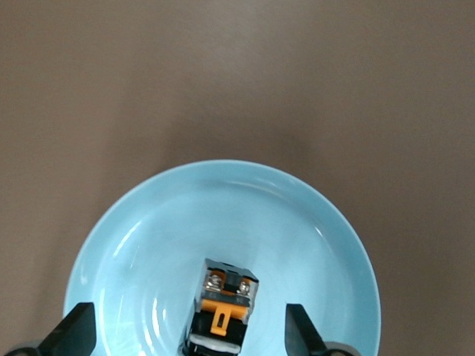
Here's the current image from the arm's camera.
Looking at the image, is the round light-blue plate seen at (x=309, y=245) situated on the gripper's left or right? Right.
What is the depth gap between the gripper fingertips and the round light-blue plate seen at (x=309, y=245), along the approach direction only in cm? 4 cm.
